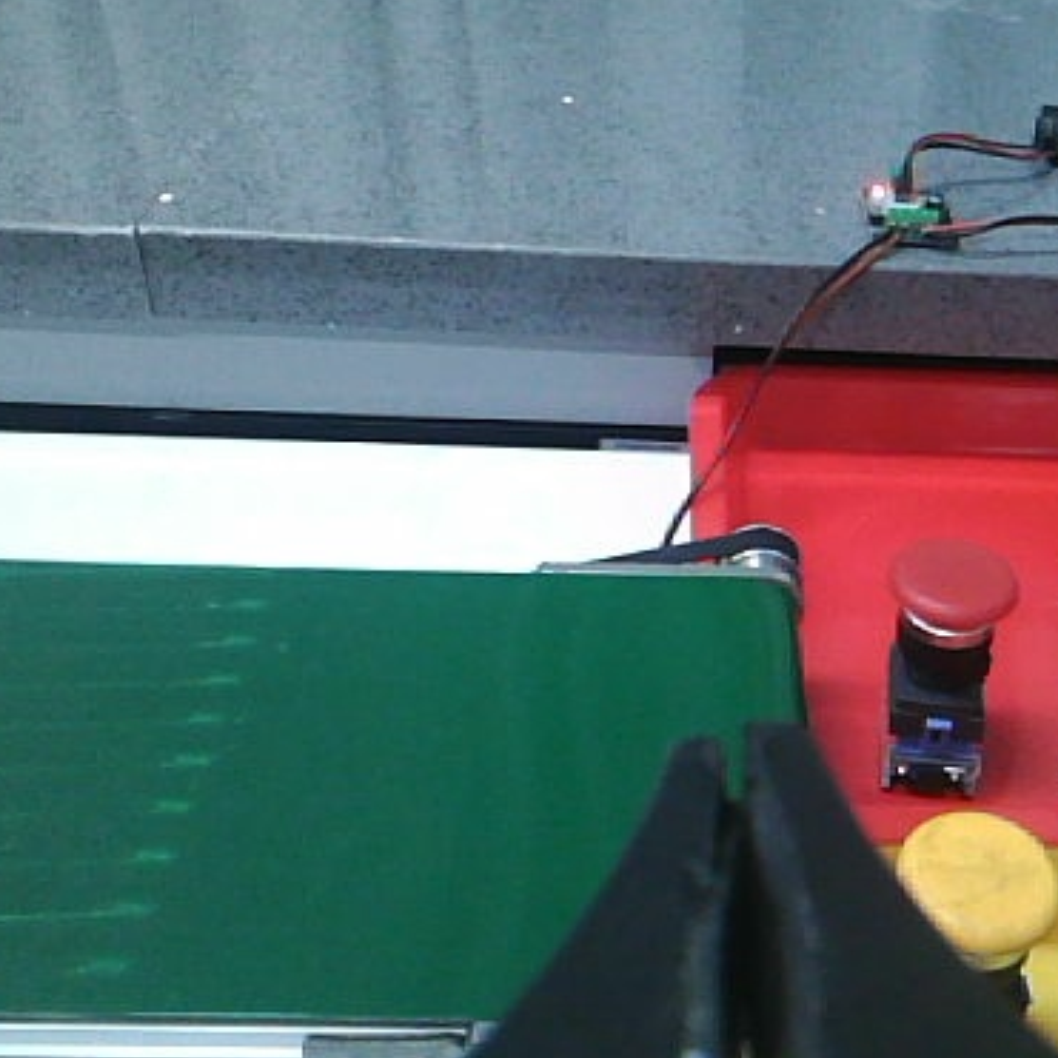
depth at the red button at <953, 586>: 41cm
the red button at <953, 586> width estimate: 4cm
